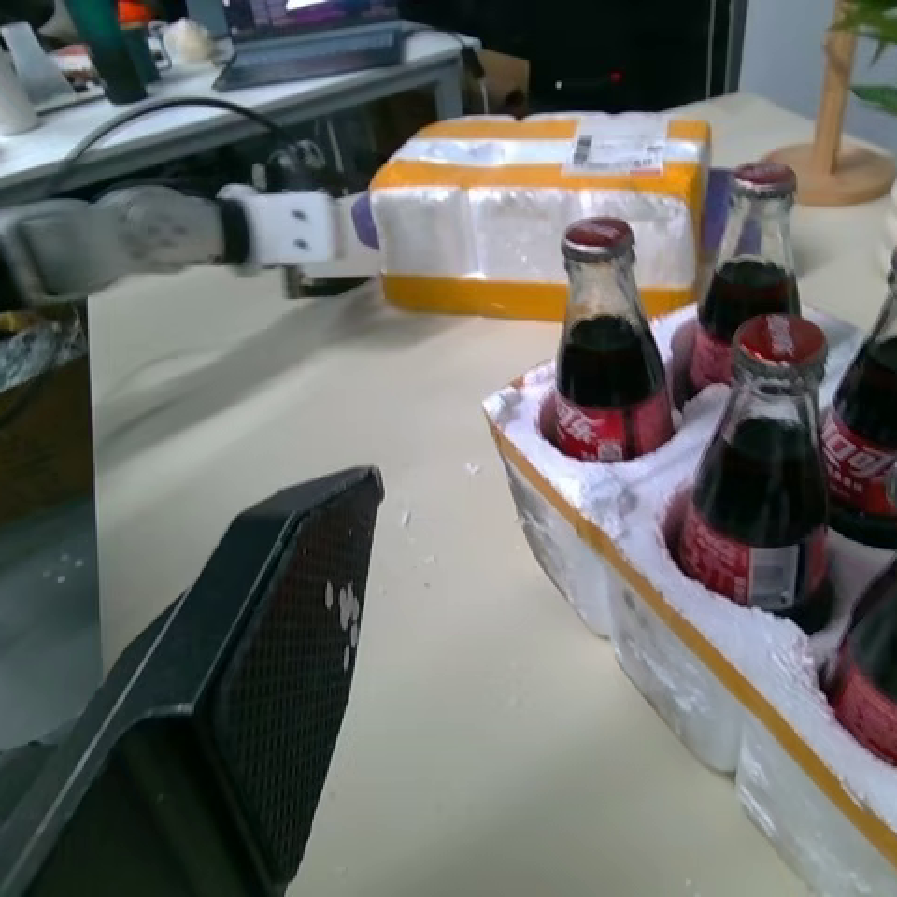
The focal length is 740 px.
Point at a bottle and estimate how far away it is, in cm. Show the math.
Pixel: (613, 397)
Opposite edges: (611, 461), (621, 220)
Size in pixels = √((621 − 611)² + (461 − 220)²) = 241 px
Physical size ≈ 9.9 cm
Depth = focal length × physical size / size in pixels = 740 × 9.9 / 241 = 30.4 cm
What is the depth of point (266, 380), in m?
0.56
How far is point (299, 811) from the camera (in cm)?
7.0
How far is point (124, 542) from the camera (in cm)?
44.6
